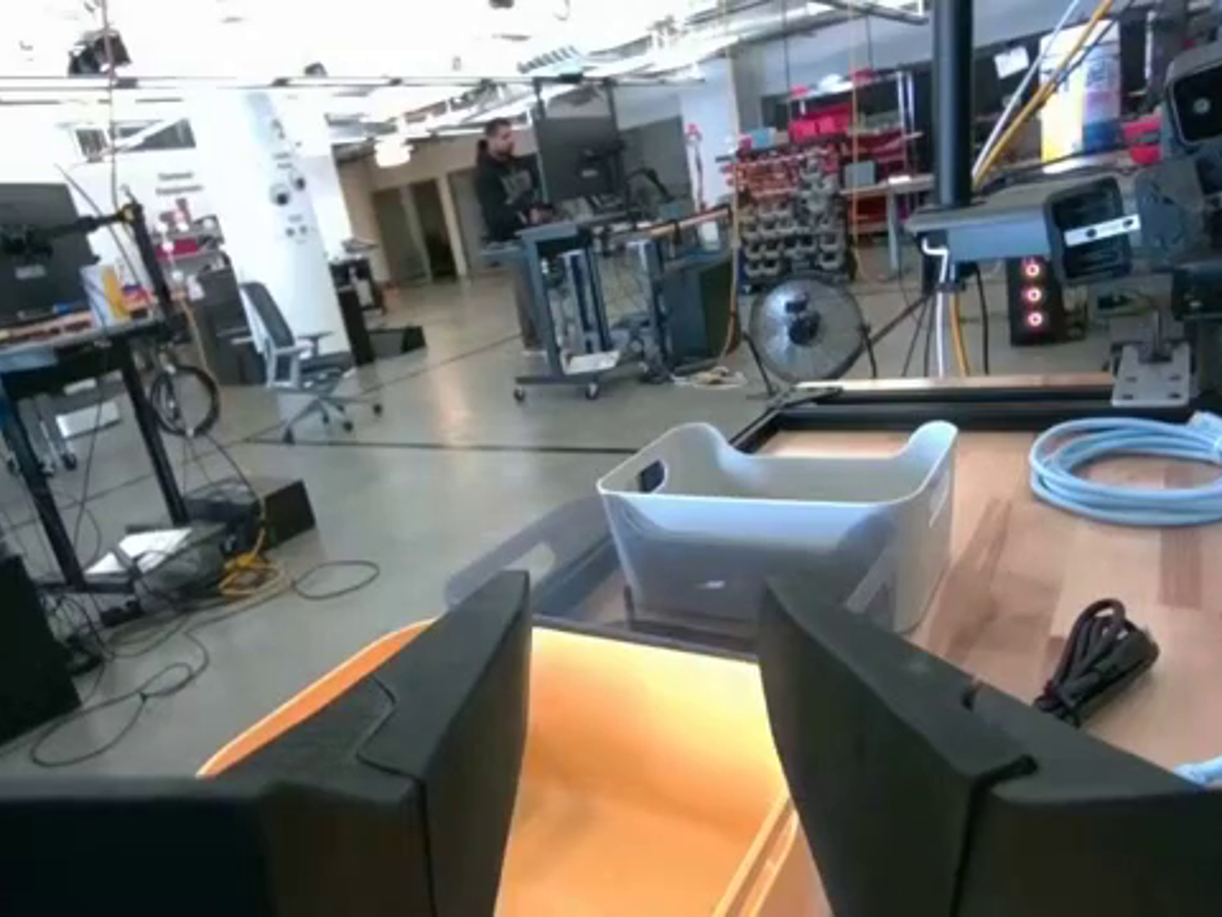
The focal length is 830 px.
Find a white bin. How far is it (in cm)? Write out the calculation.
Pixel: (729, 518)
Edges: (612, 527), (948, 527)
Size in the image = 948 - 612 = 336 px
True size: about 19.9 cm
Depth = focal length * true size / size in the image = 830 * 19.9 / 336 = 49.2 cm
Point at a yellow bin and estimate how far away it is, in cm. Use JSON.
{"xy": [655, 829], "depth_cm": 35.0}
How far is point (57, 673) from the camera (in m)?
2.47
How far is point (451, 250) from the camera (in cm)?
568.9
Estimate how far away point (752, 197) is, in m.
4.00
